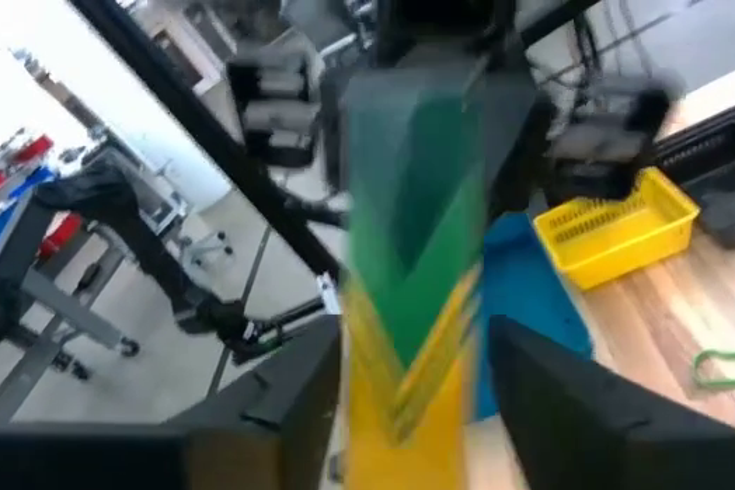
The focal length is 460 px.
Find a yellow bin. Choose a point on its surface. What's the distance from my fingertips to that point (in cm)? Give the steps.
Where the fingertips would meet: at (415, 333), depth ≈ 10.9 cm
Yellow bin: at (631, 243), depth ≈ 50.3 cm
Ahead = object depth - fingertip depth = 50.3 - 10.9 = 39.4 cm
Right of the fingertips ≈ 27.9 cm
Down from the fingertips ≈ -3.2 cm
Distance = √(ahead² + right² + down²) = √(39.4² + 27.9² + (-3.2)²) = 48.4 cm
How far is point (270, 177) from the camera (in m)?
0.613
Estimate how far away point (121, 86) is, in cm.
345.8
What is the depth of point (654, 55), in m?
2.260
